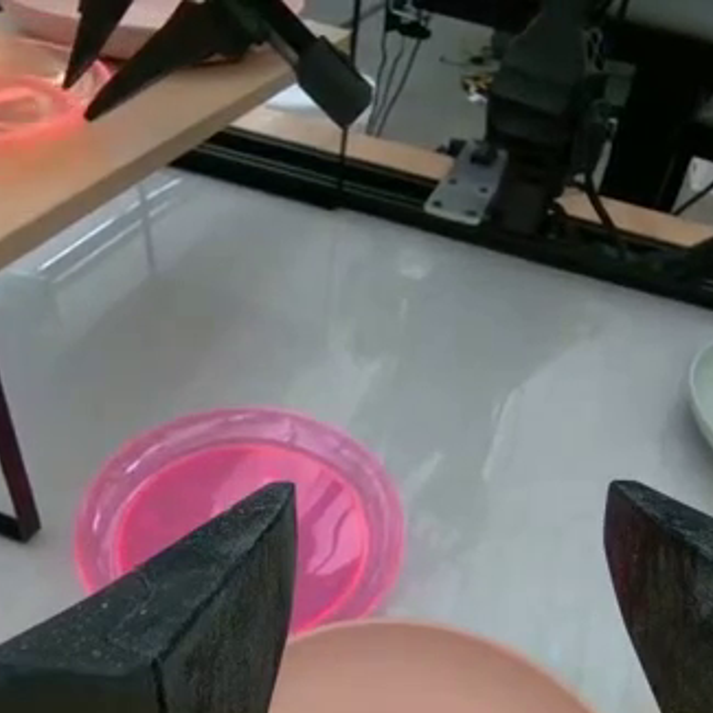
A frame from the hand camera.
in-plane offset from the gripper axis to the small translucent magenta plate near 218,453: 0.108 m left and 0.107 m down.
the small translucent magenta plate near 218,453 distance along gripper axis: 0.266 m.
